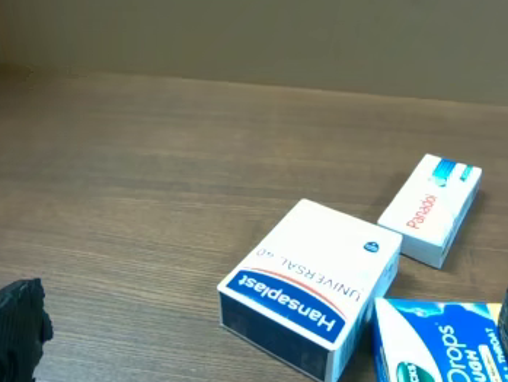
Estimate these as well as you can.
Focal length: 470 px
Left or right of the claw is the white-and-blue box @ 299,290?
(A) left (B) right
Answer:
(B)
How far is the white-and-blue box @ 299,290 beyond where the jaws currently end, along the gripper axis?
(A) 7 centimeters (B) 5 centimeters (C) 10 centimeters (D) 14 centimeters
Answer:
(D)
